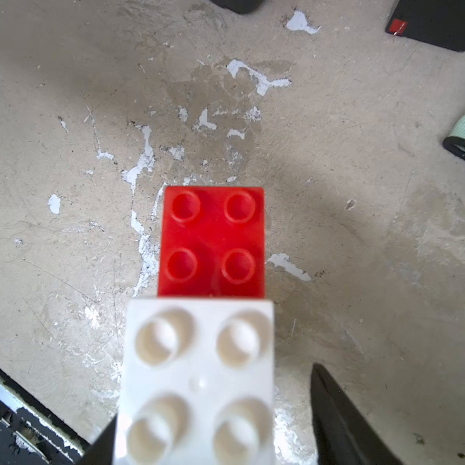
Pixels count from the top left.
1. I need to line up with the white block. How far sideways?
0.009 metres to the left
